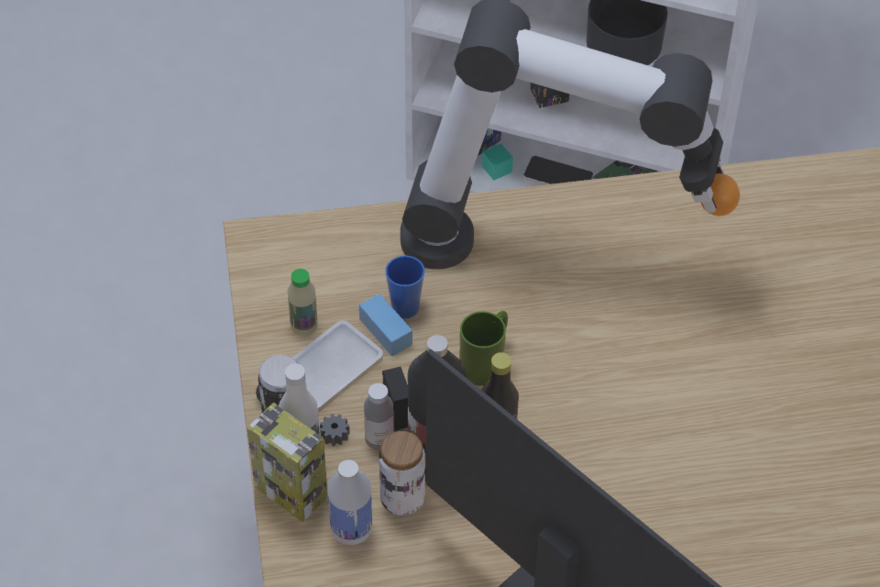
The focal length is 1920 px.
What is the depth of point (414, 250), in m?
3.271
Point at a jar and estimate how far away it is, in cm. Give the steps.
Position in the image: (401, 472)
Endpoints: (379, 473), (423, 473)
Apparent size = 423 − 379 = 44 px
True size ≈ 6.7 cm
Distance = focal length × true size ÷ apparent size = 1920 × 6.7 ÷ 44 = 292.4 cm
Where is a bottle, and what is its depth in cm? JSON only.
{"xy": [302, 304], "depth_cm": 313.2}
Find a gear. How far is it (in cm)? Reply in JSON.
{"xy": [335, 429], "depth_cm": 305.7}
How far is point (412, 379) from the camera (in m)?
2.853
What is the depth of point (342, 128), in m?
4.705
